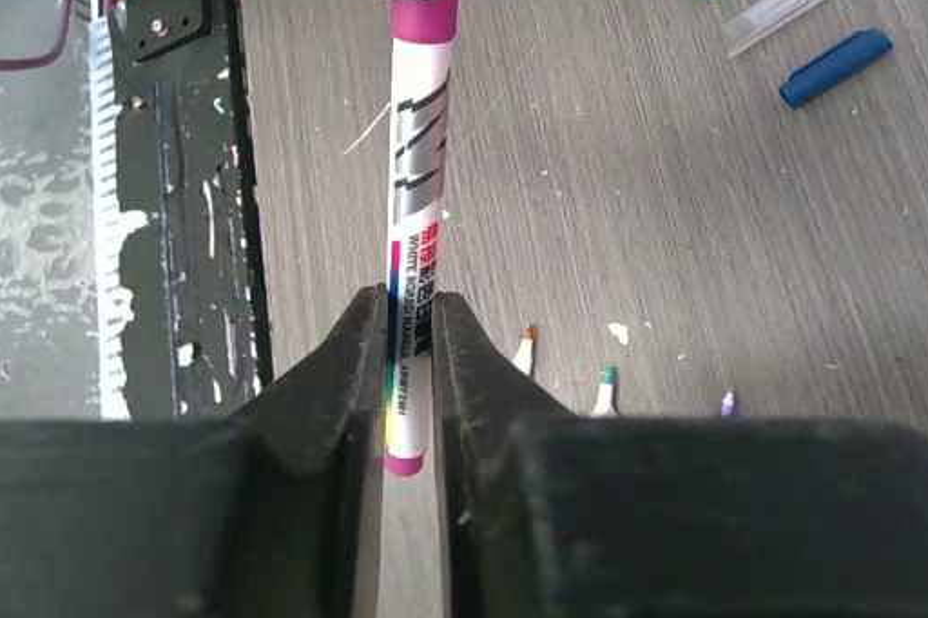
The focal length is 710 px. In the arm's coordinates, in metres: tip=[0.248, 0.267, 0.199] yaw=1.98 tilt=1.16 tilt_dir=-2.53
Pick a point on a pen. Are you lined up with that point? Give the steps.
Pen: at (417, 167)
Going straight down, the gripper lands at: (595, 352)
Error right in the picture ≈ 0.015 m (measured in the arm's xy plane; from this camera angle, the point appears left of the landing spot)
Error up in the picture ≈ 0.021 m
Picture right, in the arm's axes = (cos(yaw), sin(yaw)) = (cos(1.98), sin(1.98)) = (-0.398, 0.917)
Picture up, in the arm's axes = (-sin(yaw), cos(yaw)) = (-0.917, -0.398)
Move = error right · picture right + error up · picture up = 0.015 · (-0.398, 0.917) + 0.021 · (-0.917, -0.398) = (-0.025, 0.005) m
New position = tip + move = (0.248, 0.267) + (-0.025, 0.005) = (0.223, 0.272) m
Length of the move = √((-0.025)² + 0.005²) = 0.025 m
Lined up (within 0.02 m)? 0.025 ≥ 0.02, so no
